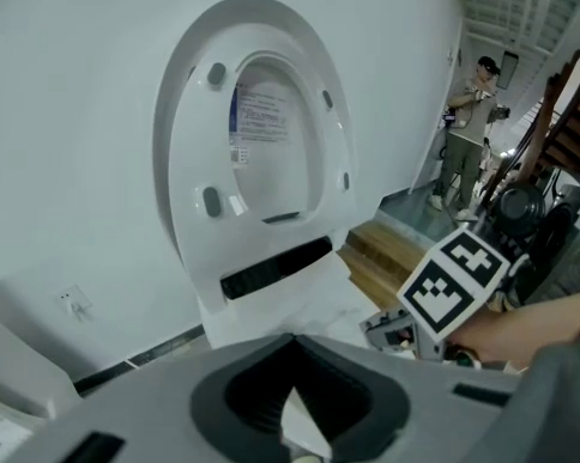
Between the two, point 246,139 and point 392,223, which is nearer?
point 246,139

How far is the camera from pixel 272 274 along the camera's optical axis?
0.355 metres

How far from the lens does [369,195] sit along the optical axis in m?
1.076

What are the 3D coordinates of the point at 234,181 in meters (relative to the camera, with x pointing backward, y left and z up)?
(-0.240, 0.076, 0.069)

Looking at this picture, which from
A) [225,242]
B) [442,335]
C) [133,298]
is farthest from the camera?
[133,298]

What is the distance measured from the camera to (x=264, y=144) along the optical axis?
0.335m

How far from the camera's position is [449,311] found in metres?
0.111

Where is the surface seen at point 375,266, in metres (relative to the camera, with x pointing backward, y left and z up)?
(-1.040, -0.531, -0.211)

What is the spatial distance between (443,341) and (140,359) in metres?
0.880

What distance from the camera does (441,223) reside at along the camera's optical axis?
136.4cm

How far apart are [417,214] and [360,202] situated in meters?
0.790

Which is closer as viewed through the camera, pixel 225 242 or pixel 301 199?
pixel 225 242

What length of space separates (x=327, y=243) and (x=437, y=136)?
93.23 inches

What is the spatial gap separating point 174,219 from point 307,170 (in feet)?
0.994

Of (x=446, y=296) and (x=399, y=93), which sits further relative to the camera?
(x=399, y=93)

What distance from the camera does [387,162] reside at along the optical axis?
1017 millimetres

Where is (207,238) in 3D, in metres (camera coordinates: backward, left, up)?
(-0.229, 0.109, -0.009)

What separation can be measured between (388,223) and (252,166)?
4.074ft

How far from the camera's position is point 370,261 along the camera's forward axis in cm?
107.3

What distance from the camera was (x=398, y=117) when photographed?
0.829 metres

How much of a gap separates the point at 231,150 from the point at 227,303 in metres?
0.274

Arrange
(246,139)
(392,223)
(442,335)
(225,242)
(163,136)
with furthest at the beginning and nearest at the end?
(392,223) > (246,139) > (225,242) > (163,136) > (442,335)

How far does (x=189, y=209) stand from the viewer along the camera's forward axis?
209 mm
